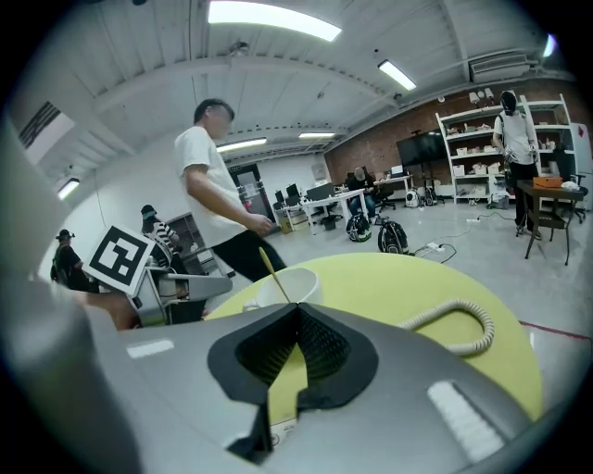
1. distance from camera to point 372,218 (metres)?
2.53
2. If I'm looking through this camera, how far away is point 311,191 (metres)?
2.62
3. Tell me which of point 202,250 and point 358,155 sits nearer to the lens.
point 202,250
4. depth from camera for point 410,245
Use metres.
1.47
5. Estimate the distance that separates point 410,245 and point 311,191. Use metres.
1.89
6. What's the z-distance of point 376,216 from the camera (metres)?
2.60
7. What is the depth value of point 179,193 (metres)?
1.75
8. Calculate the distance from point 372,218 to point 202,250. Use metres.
2.97
